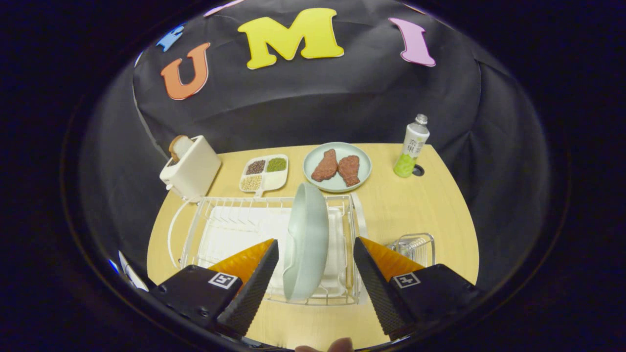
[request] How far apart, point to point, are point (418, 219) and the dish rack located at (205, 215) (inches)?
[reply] ~24.5 in.
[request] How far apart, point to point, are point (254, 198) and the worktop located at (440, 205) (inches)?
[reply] ~20.6 in.
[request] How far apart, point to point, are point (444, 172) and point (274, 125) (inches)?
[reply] ~28.4 in.
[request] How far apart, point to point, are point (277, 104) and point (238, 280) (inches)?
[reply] ~24.6 in.
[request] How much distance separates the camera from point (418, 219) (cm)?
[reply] ~34.2 cm.
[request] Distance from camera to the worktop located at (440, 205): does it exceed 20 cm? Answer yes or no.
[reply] Yes.
